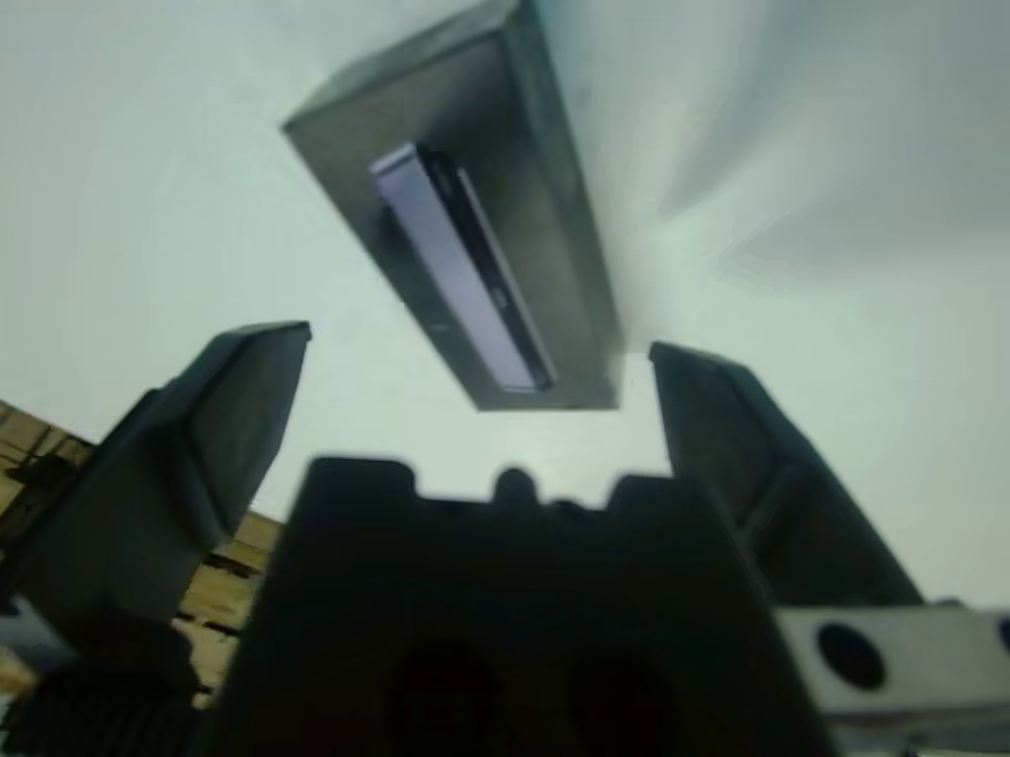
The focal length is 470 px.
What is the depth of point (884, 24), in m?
0.09
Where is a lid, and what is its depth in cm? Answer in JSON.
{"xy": [475, 190], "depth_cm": 10.6}
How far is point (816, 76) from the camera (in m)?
0.10
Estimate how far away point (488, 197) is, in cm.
10.7
